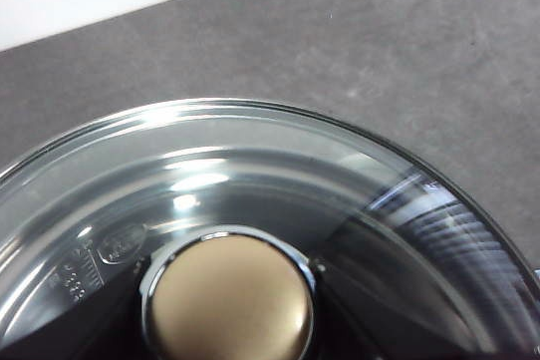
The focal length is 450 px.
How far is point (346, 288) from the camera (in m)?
0.106
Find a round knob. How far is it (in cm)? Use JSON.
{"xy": [231, 316], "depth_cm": 9.8}
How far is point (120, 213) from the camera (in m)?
0.173
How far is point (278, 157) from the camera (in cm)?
18.0
